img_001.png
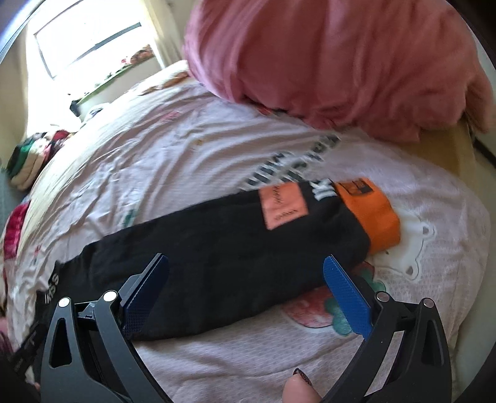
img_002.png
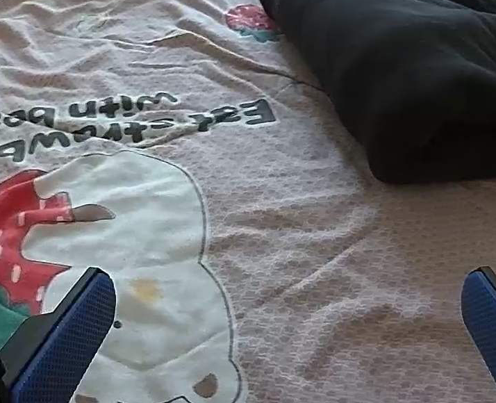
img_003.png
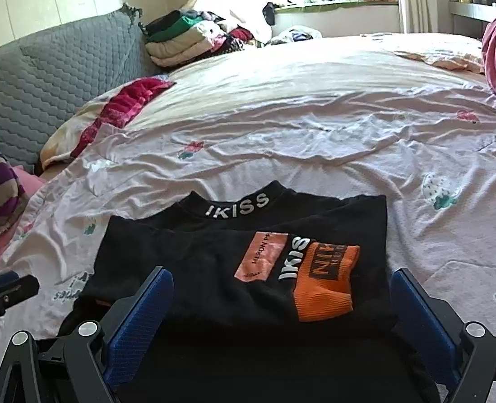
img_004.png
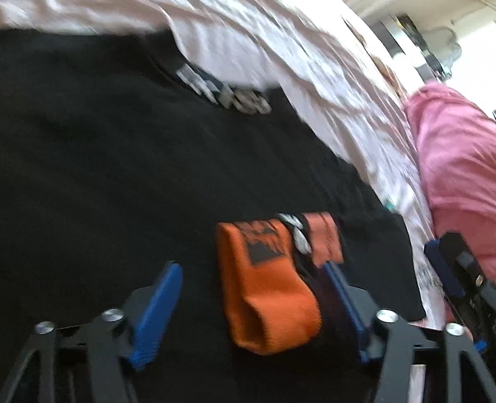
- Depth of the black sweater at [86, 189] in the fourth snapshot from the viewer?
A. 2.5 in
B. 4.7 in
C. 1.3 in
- B.
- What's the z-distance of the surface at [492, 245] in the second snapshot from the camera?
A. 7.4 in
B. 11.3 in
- A.
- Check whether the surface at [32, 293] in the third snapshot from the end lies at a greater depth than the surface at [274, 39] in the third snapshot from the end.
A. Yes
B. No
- B.
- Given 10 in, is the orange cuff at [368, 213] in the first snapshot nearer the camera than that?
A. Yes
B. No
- A.
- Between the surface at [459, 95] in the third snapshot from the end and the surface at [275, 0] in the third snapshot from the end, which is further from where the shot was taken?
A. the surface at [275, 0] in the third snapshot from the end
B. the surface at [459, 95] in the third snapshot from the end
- A.
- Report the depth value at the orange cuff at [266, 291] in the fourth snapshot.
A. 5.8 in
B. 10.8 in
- A.
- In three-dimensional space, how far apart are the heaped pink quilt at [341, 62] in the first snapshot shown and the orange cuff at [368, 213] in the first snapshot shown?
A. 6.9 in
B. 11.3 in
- A.
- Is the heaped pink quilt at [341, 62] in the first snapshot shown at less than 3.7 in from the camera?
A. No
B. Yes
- A.
